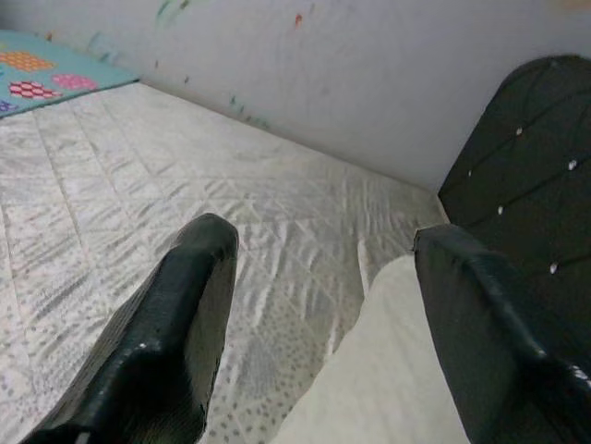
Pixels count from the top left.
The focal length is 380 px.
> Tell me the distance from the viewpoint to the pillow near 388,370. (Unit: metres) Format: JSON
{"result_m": 0.443}
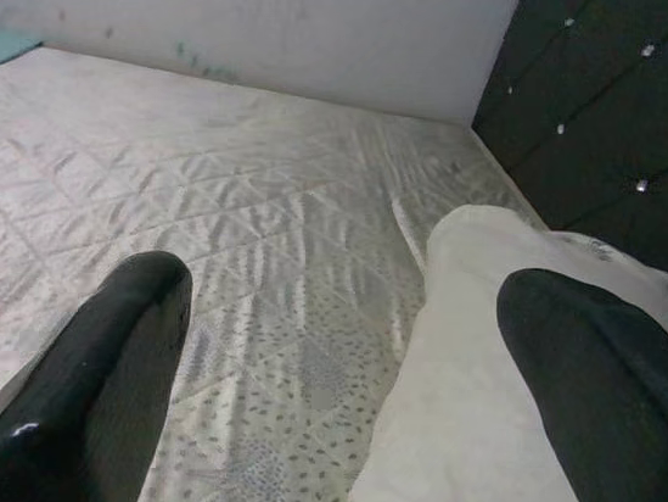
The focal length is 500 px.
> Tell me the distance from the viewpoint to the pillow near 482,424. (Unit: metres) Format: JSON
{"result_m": 0.395}
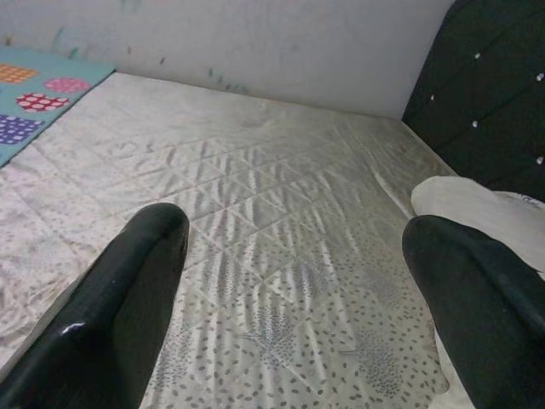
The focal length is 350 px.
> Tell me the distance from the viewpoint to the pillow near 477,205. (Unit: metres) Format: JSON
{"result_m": 0.705}
